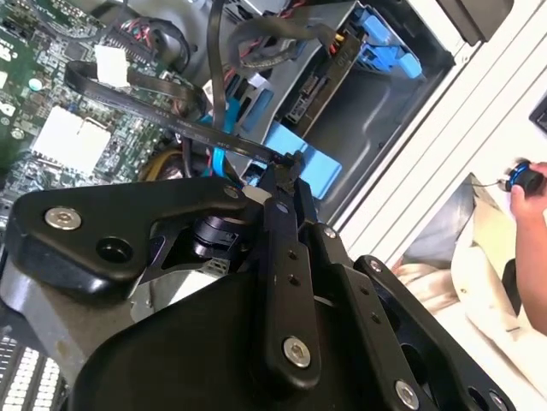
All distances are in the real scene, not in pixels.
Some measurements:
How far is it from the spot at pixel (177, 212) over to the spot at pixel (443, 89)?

The spot at pixel (177, 212) and the spot at pixel (443, 89) sit about 6.9 in from each other.

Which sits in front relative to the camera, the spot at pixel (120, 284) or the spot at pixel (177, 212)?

For the spot at pixel (120, 284) versus the spot at pixel (177, 212), closer to the camera is the spot at pixel (120, 284).

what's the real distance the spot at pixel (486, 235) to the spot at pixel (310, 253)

The distance from the spot at pixel (486, 235) to the spot at pixel (310, 253) is 32.9 in.

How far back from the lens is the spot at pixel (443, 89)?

In this image, the depth of the spot at pixel (443, 89) is roughly 7.6 in.

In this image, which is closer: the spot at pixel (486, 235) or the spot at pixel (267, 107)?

Between the spot at pixel (486, 235) and the spot at pixel (267, 107), the one closer to the camera is the spot at pixel (267, 107).

